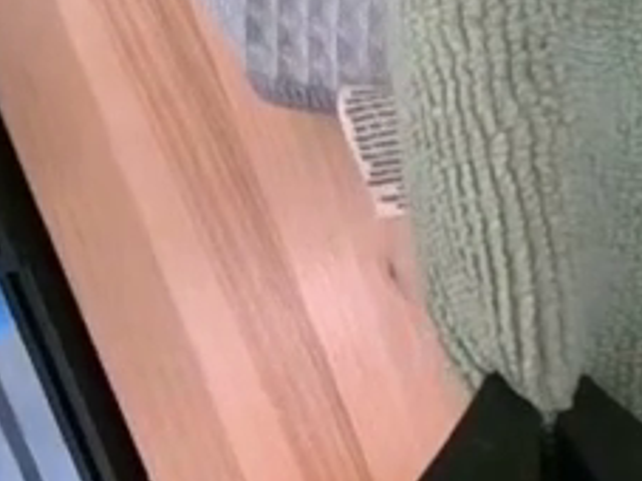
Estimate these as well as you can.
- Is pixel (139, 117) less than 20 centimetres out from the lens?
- no
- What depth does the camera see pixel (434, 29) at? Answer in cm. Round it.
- The depth is 11 centimetres.
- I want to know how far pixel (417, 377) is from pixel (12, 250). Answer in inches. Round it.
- roughly 6 inches
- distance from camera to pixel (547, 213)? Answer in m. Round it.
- That's 0.11 metres.
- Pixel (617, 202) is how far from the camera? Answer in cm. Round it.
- Maybe 11 centimetres.
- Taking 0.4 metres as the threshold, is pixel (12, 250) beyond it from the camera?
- no
